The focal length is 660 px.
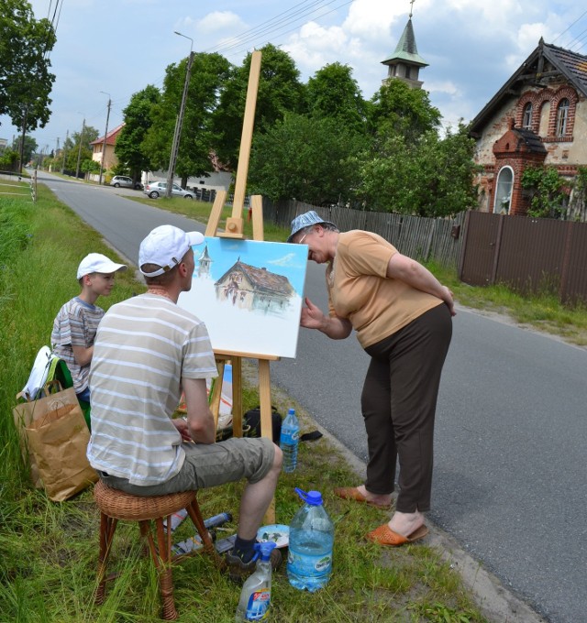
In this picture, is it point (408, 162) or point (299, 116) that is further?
point (299, 116)

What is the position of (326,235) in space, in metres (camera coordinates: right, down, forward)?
(0.19, -0.43, 3.78)

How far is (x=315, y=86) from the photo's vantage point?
4662 centimetres

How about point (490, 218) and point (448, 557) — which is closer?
point (448, 557)

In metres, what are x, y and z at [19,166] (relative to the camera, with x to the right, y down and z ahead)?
(-28.19, -14.97, 68.38)

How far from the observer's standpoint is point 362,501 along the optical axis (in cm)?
408

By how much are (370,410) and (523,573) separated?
1183mm

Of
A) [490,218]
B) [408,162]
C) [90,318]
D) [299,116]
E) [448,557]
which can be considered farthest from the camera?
[299,116]

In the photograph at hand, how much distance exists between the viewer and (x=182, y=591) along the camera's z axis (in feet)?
9.62

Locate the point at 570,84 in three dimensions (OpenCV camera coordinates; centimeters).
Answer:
(948, -776, 2269)

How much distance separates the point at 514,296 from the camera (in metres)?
13.6

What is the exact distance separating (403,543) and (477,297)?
1092 cm

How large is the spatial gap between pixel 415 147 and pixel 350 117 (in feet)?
80.9

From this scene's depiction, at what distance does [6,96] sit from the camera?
64000 mm

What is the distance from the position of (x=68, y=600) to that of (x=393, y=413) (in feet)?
6.13

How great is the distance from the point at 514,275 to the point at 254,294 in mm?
11482

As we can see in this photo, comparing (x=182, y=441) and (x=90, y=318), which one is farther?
(x=90, y=318)

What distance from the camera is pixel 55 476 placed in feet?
12.1

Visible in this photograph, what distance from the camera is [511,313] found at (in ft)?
40.7

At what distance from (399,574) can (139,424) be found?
4.99ft

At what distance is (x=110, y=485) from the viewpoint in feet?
9.00

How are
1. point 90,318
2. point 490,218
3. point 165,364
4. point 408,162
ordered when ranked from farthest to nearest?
1. point 408,162
2. point 490,218
3. point 90,318
4. point 165,364

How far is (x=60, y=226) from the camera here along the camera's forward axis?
16859mm
